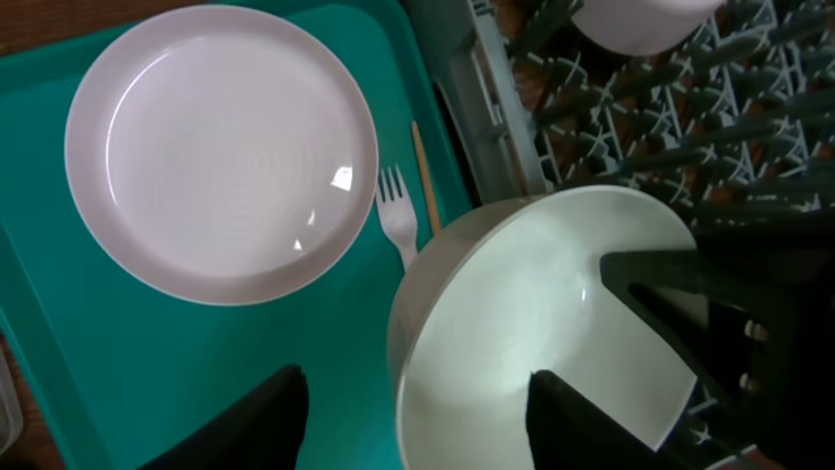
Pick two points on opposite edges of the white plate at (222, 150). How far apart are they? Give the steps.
Real size ≈ 18.5 cm
Edges: (64, 155), (377, 155)
Apparent size = 377 − 64 = 313 px
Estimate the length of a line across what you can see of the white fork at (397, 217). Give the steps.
Real size ≈ 2.5 cm
Edges: (380, 222), (414, 213)
Apparent size = √((414 − 380)² + (222 − 213)²) = 35 px
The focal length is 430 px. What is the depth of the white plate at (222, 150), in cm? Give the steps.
Distance = focal length × real size / apparent size = 430 × 18.5 / 313 = 25.4 cm
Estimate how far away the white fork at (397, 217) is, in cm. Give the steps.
Distance = focal length × real size / apparent size = 430 × 2.5 / 35 = 30.7 cm
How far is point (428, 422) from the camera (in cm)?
15.9
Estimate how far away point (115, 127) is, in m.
0.26
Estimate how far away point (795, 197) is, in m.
0.32
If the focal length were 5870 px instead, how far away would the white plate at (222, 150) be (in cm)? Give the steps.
Distance = focal length × real size / apparent size = 5870 × 18.5 / 313 = 346.9 cm
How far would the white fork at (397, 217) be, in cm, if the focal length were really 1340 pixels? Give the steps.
Distance = focal length × real size / apparent size = 1340 × 2.5 / 35 = 95.7 cm
